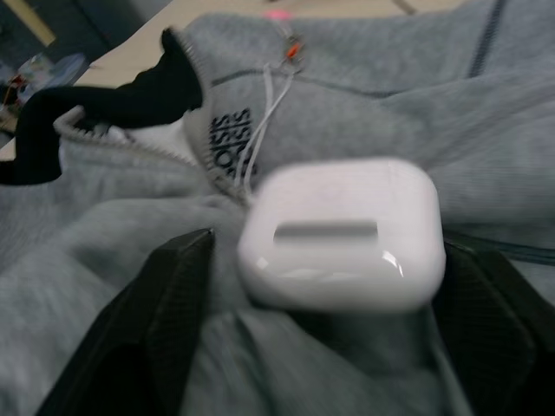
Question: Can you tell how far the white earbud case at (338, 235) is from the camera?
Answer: 0.081 m

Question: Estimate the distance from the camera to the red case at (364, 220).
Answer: I'd need a view that shows the red case, and this one doesn't.

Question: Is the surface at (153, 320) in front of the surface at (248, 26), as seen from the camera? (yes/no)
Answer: Yes

